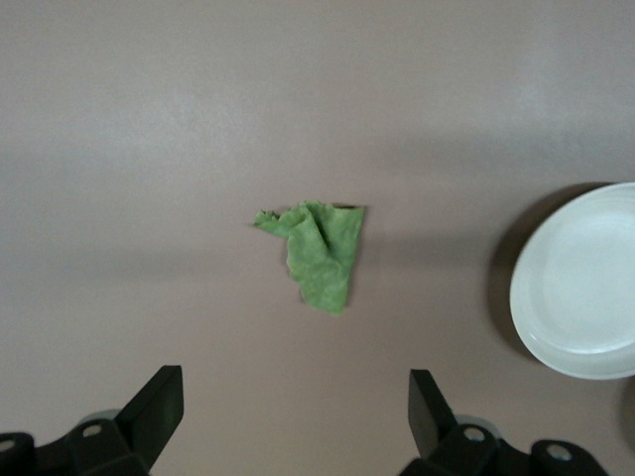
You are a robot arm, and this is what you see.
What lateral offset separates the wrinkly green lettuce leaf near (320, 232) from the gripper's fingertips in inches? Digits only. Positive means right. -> +0.4
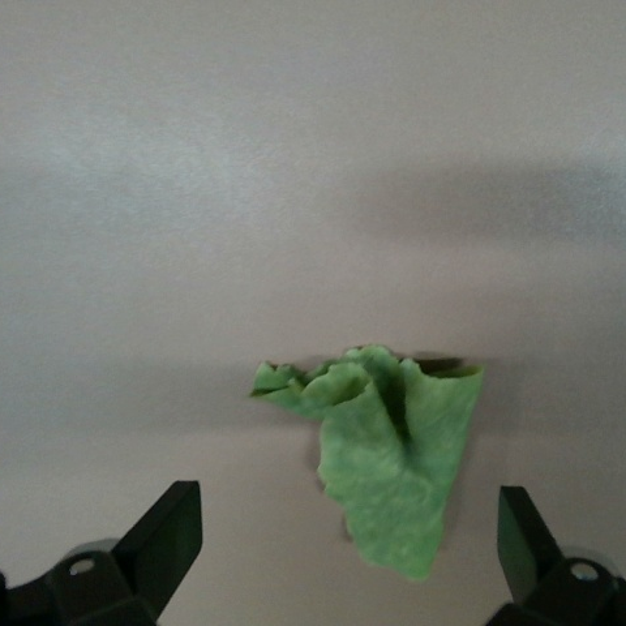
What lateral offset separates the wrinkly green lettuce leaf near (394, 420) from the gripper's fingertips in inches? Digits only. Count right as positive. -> +0.6
